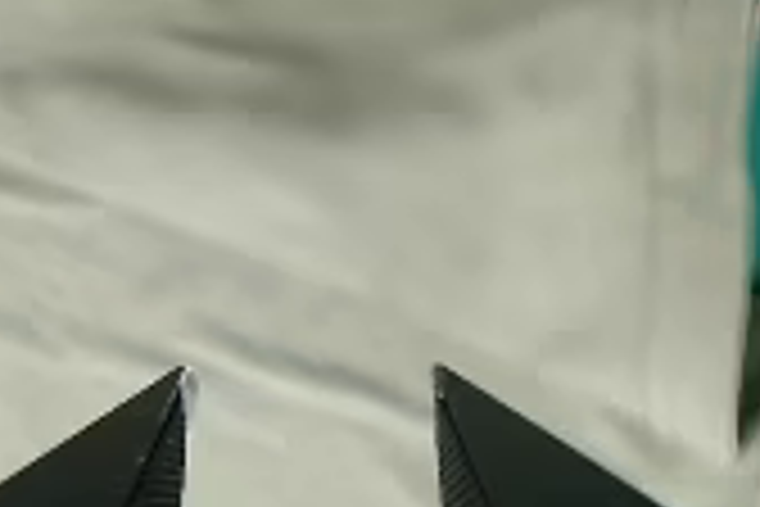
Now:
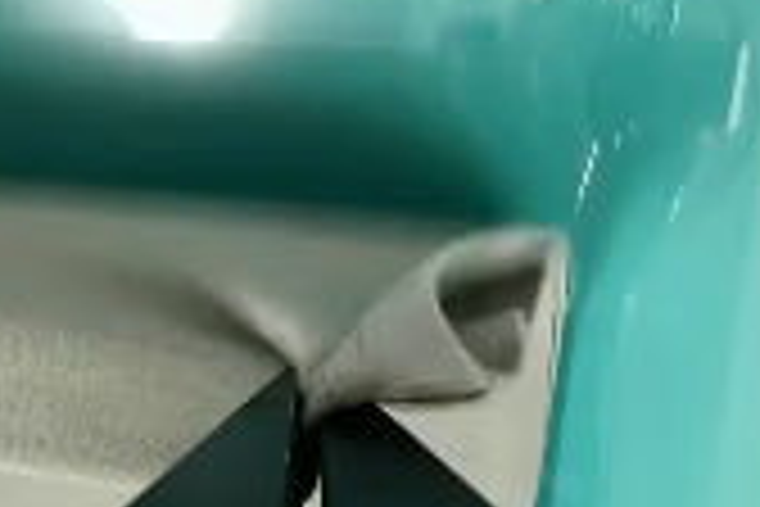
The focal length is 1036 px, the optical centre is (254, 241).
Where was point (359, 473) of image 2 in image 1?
on the gripper
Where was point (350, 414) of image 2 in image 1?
on the gripper
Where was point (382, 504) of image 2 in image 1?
on the gripper
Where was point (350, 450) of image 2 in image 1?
on the gripper
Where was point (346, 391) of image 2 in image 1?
on the gripper
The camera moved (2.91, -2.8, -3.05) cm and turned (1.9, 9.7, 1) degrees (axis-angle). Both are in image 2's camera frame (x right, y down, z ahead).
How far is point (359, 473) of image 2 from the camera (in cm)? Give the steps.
Match in image 1: it moves with the camera, so can't triangulate
Estimated depth ~ 12.5 cm
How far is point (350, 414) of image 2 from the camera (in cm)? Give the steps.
Match in image 1: it moves with the camera, so can't triangulate
Estimated depth ~ 14.5 cm
